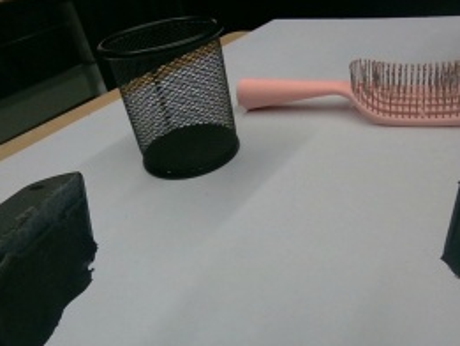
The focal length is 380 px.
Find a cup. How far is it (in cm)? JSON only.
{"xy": [161, 55], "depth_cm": 24.3}
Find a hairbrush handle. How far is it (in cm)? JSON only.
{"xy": [259, 92], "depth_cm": 36.2}
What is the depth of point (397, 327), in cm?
16.7
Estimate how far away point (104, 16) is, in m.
1.83
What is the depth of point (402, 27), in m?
0.54
